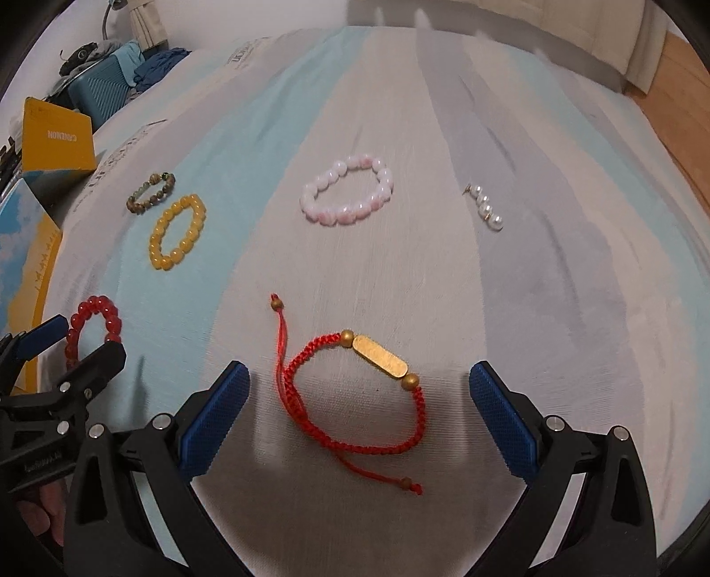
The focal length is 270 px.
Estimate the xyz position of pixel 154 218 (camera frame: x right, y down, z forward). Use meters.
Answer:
(-0.184, -0.062, 0.184)

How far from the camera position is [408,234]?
17.0cm

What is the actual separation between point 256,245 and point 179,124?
0.351 meters

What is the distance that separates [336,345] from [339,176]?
13.4 centimetres

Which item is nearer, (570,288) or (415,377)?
(415,377)

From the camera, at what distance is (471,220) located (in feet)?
0.582

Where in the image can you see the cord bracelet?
(355,395)

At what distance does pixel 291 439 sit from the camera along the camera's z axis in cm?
10.9

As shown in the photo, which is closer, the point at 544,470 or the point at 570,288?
the point at 544,470

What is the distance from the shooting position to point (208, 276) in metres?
0.154

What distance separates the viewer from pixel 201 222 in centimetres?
17.6

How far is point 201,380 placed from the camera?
0.400 ft

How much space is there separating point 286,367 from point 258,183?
0.154 meters

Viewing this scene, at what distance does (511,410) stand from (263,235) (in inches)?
6.59

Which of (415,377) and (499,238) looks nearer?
(415,377)

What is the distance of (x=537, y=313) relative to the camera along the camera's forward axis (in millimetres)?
142

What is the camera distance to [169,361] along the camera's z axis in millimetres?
126

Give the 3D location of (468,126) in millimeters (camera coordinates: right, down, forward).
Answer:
(127, -194, 268)
